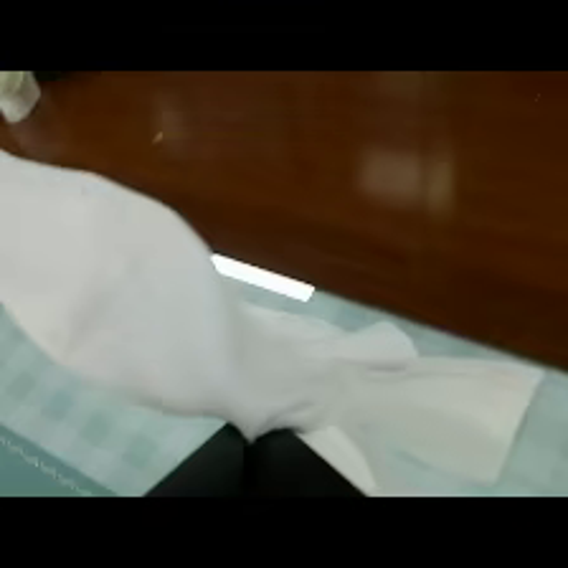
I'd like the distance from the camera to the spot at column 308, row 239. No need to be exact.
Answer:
91 cm.
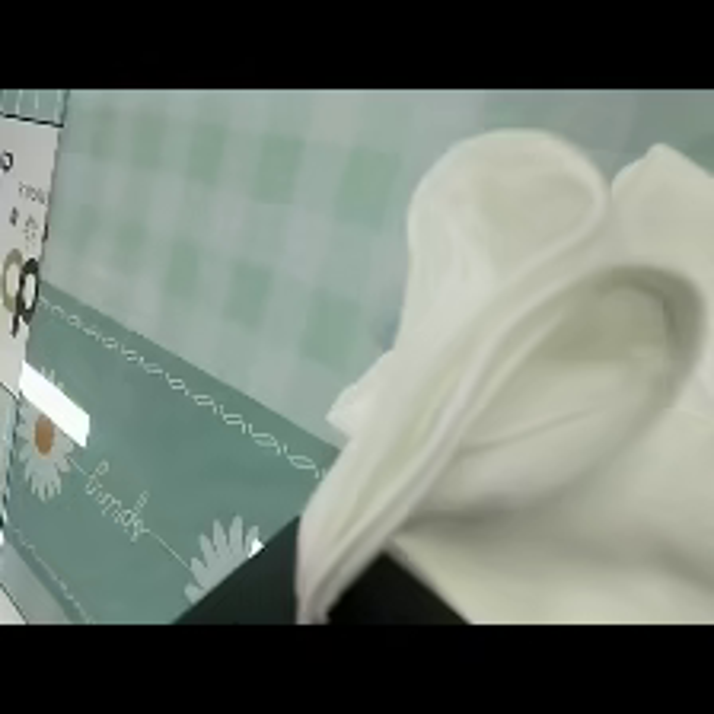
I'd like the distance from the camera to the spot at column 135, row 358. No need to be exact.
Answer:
57 cm.
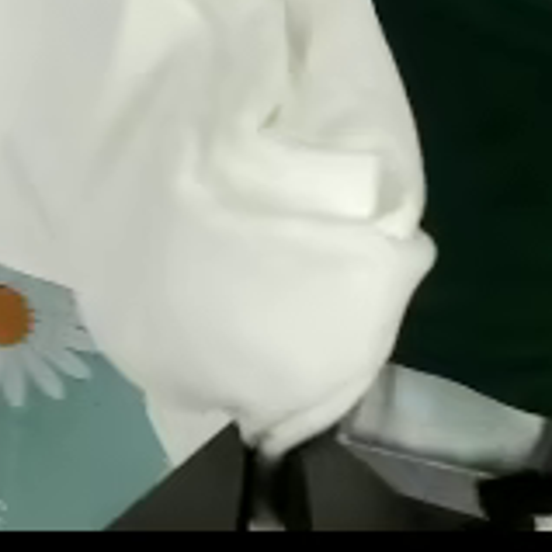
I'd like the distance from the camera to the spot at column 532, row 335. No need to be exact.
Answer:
42 cm.
